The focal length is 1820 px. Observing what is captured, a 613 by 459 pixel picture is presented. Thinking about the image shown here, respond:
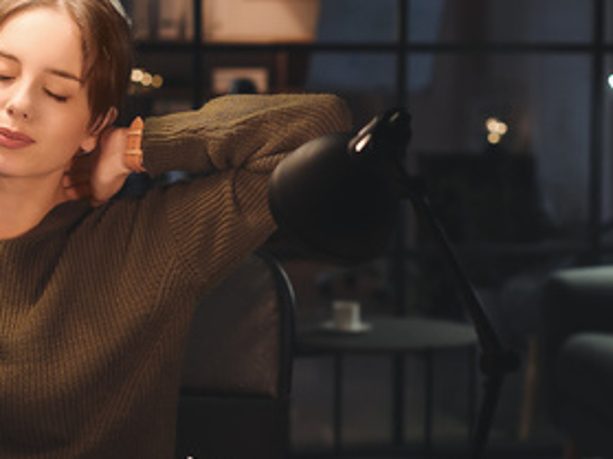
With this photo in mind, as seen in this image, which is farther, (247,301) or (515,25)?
(515,25)

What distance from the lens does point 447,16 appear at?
5314mm

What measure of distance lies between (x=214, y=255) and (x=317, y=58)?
3.19m

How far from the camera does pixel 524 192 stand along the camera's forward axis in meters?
5.37

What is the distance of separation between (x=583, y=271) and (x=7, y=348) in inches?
122

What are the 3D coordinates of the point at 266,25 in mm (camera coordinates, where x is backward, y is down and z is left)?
(-5243, -589, 114)

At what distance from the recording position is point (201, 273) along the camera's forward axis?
213 cm

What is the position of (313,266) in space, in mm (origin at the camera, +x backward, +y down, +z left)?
(-5245, 107, -19)

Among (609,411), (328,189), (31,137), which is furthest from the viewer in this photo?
(609,411)

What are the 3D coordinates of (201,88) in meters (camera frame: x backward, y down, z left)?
(-5.23, -0.40, 0.30)

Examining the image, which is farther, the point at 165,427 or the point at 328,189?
the point at 165,427

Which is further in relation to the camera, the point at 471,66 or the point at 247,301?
the point at 471,66

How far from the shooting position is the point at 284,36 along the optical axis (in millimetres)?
5256

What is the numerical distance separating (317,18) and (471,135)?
1.87 feet

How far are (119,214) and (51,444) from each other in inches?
11.0

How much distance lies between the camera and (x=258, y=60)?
206 inches

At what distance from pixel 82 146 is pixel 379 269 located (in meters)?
3.21

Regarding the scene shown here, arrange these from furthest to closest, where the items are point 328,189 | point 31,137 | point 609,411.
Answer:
point 609,411 → point 31,137 → point 328,189

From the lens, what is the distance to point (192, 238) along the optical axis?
2.12 metres

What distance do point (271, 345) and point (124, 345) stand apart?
242 mm

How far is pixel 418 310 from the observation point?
537cm

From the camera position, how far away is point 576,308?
196 inches

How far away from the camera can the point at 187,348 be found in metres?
2.32
